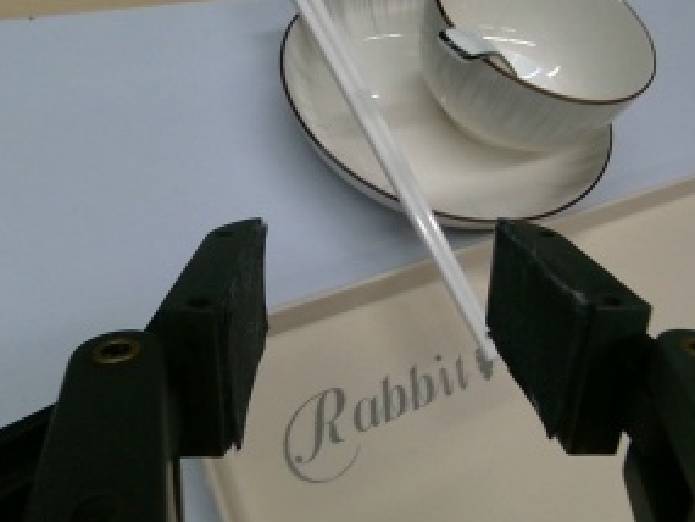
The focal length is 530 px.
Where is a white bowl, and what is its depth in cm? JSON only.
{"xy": [547, 13], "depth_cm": 28.9}
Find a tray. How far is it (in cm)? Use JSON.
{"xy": [398, 459], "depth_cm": 20.4}
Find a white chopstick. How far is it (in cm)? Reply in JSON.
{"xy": [440, 252], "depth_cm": 21.5}
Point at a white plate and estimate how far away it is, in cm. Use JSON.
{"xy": [486, 181], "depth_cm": 28.0}
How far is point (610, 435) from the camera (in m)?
0.083
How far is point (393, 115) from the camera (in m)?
0.293
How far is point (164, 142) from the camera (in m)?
0.265
